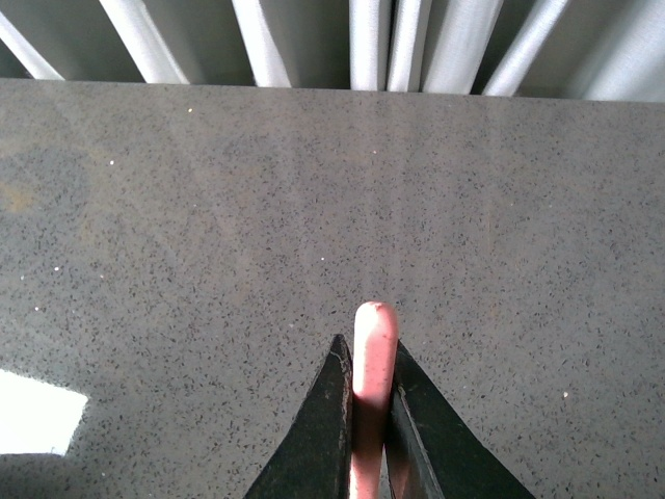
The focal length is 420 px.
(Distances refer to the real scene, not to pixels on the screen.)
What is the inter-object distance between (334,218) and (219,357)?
0.137 metres

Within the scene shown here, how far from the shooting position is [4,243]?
0.349 meters

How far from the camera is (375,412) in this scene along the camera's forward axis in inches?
3.24

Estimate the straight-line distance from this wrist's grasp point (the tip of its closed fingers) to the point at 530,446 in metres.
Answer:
0.204

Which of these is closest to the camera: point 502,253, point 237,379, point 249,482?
point 249,482

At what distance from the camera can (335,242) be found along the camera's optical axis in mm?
326

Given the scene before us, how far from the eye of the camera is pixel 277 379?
0.275m

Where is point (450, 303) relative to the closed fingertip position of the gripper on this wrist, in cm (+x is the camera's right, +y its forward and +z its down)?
(7.6, 19.3, 1.3)

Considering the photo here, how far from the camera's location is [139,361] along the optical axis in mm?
288

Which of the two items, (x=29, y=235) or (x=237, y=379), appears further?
(x=29, y=235)

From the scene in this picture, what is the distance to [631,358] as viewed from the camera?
0.265 metres

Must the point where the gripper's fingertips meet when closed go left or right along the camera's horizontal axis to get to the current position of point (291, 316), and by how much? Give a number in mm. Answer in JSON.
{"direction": "left", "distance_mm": 37}

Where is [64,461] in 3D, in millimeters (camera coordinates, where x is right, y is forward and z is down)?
(-170, 260, 132)

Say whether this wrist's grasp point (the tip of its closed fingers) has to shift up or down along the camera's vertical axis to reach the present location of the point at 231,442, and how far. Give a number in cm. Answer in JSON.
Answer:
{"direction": "down", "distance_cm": 9.6}

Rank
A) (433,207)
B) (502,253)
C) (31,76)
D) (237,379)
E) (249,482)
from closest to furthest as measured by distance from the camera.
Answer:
(249,482), (237,379), (502,253), (433,207), (31,76)

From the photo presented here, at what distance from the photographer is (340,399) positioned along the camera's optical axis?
0.075m

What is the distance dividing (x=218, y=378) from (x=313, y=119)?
9.86 inches

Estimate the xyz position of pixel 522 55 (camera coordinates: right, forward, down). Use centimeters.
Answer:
(16.3, 35.3, -17.0)

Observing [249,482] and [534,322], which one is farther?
[534,322]

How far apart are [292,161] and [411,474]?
32.6 centimetres

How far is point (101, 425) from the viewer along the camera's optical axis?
10.57 inches

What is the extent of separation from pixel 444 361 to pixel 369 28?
28.1 centimetres

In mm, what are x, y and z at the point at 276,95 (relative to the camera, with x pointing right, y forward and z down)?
(-56, 416, -160)

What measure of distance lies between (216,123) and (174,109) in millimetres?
53

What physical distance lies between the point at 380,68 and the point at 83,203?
29.9 centimetres

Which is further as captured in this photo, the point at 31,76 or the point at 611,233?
the point at 31,76

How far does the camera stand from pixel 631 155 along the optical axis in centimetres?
34.6
